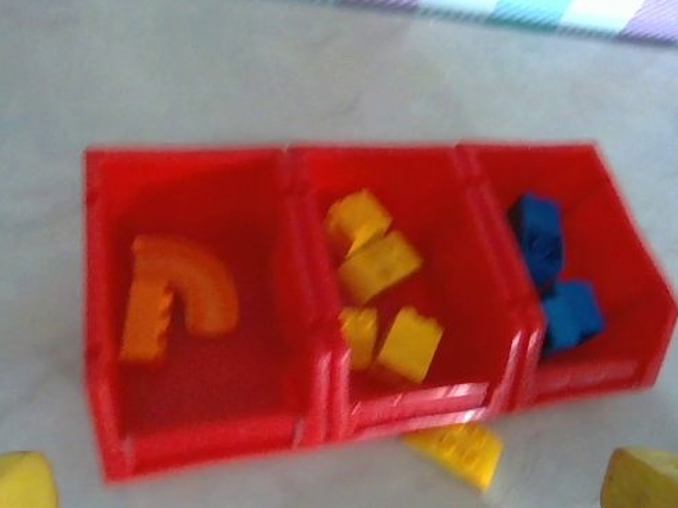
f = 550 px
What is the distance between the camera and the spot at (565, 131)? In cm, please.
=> 54.8 cm
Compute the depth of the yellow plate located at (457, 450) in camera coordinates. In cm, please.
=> 34.0 cm
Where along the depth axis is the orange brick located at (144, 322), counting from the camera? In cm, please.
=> 31.6 cm
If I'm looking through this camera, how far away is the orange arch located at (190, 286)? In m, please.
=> 0.349 m
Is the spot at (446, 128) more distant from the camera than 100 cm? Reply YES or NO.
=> NO
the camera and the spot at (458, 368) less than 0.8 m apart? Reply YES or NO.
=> YES
